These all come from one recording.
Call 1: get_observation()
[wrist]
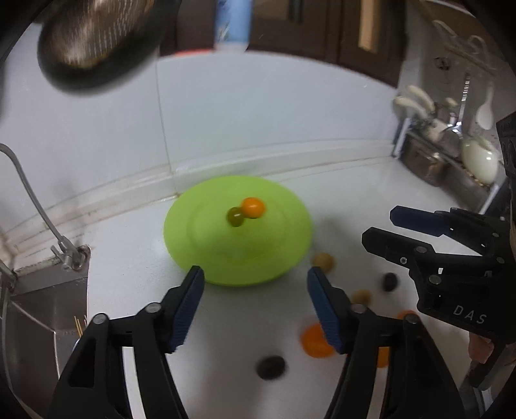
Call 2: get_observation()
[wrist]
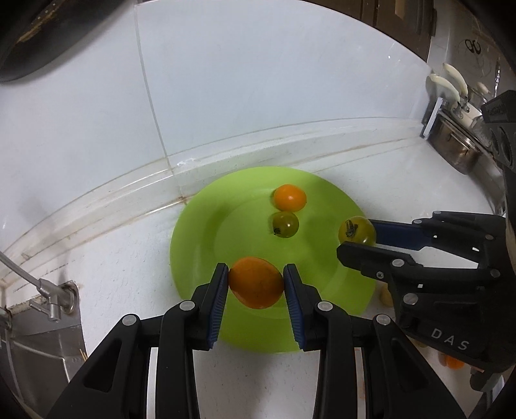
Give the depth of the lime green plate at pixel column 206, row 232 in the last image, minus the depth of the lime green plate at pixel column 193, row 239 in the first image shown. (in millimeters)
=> -62
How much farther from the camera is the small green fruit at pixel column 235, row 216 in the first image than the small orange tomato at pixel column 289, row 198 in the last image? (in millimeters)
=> 72
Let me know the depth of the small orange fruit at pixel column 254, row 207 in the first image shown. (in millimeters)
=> 293
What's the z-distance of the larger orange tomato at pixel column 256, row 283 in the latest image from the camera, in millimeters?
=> 109
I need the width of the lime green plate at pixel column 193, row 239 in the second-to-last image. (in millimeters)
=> 215
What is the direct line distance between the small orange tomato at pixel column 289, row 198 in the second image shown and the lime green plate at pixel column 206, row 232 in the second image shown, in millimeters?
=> 97
